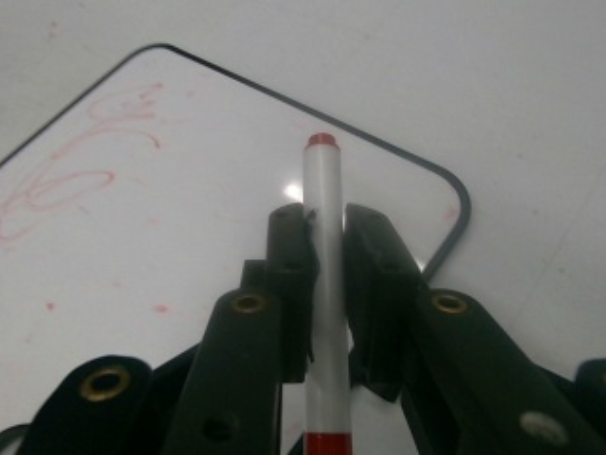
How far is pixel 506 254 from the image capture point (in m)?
0.142

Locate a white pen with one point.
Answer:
(322, 285)

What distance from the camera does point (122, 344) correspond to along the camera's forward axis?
14.6cm

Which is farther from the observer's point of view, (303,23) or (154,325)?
(303,23)

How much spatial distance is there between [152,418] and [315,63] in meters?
0.188

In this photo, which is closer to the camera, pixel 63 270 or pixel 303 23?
pixel 63 270

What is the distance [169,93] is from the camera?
0.690 ft

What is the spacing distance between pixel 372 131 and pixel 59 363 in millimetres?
152

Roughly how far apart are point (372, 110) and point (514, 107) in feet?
0.190

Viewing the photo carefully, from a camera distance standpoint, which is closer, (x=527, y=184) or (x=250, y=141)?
(x=527, y=184)

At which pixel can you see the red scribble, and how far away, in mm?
(61, 158), 200 mm

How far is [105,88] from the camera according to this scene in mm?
223

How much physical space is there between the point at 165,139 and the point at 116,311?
0.277ft

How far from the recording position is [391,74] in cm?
19.3

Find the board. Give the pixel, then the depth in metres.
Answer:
(177, 266), 0.158 metres

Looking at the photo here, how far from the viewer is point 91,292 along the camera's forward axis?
0.159 m

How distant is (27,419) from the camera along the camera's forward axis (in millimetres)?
138

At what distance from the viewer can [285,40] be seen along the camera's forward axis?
0.220m

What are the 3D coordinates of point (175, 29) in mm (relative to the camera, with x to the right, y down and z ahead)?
(-77, -119, 244)

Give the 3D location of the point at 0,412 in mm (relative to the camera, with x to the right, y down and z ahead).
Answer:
(-106, 65, 141)
